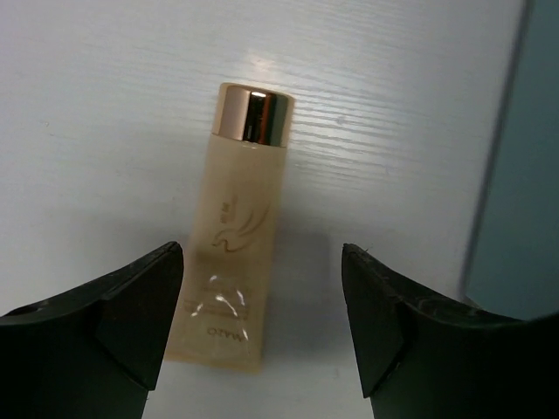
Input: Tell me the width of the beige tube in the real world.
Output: 3.8 centimeters
